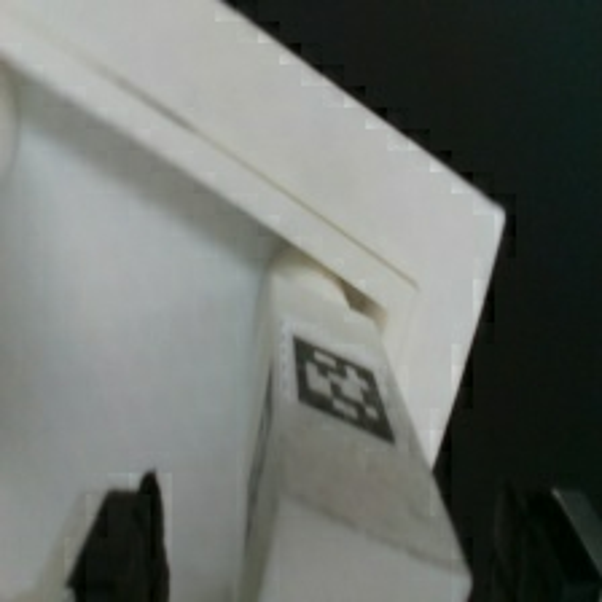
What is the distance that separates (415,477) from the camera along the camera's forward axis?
0.078m

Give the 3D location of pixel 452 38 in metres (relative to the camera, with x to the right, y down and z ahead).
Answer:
(0.050, -0.050, 0.146)

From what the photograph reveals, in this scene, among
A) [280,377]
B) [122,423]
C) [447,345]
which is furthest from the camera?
[122,423]

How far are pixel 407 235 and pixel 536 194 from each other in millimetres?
64

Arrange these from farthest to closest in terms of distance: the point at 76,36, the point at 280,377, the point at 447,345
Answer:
the point at 447,345, the point at 76,36, the point at 280,377

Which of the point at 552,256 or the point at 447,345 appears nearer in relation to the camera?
the point at 447,345

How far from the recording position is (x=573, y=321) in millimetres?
168

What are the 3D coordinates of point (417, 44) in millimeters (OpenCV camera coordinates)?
(38, -48, 145)

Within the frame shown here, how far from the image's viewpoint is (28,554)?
16.2cm

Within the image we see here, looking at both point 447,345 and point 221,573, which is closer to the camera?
point 447,345

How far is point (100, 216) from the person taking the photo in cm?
14.3

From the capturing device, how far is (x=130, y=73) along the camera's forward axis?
114 mm

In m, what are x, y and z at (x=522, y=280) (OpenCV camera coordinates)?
(0.083, -0.003, 0.163)

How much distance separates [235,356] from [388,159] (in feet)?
0.228

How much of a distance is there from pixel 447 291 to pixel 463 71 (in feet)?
0.156

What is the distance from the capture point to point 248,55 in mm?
115

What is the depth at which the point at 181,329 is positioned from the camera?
15.3cm

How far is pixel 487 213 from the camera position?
12.9 centimetres

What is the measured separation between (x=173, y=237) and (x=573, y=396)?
0.528ft

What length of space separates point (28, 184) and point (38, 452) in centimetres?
5.6

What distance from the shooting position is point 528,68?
0.150m

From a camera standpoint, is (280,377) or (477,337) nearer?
(280,377)

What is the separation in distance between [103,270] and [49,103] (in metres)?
0.034
